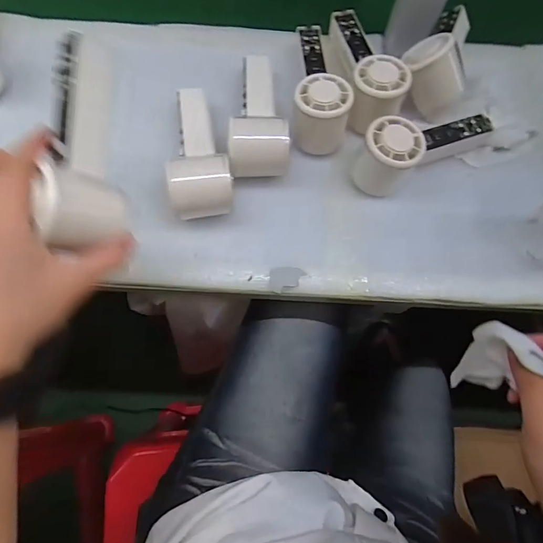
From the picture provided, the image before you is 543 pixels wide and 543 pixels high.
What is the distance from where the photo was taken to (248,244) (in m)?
0.39

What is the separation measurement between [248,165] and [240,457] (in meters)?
0.29

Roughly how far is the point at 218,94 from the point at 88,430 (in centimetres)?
85.9

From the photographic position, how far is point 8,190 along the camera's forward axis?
226mm

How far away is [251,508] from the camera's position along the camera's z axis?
1.107 feet

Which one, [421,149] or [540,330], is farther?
[540,330]

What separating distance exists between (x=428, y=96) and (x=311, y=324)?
276 millimetres

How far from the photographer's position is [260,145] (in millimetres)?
361

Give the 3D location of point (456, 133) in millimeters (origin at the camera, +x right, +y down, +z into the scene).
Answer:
(192, -143, 396)

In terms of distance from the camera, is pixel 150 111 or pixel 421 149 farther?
pixel 150 111

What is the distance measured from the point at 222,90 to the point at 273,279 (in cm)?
23.2

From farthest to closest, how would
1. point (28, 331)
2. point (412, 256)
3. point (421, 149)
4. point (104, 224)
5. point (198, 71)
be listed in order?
1. point (198, 71)
2. point (412, 256)
3. point (421, 149)
4. point (104, 224)
5. point (28, 331)

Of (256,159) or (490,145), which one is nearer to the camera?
(256,159)

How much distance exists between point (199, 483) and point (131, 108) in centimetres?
40.6

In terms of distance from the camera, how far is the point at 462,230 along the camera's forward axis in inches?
16.44

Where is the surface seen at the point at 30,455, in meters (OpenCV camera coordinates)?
(-0.526, 0.402, 0.836)

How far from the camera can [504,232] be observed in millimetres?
415

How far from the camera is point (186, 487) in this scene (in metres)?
0.39

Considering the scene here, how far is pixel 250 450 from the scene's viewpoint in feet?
1.27

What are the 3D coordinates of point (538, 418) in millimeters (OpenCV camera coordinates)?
(184, 101, 263)

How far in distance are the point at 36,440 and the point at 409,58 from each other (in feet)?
3.29

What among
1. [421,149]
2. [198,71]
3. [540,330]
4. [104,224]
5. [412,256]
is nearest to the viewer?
[104,224]

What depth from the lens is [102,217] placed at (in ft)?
0.85
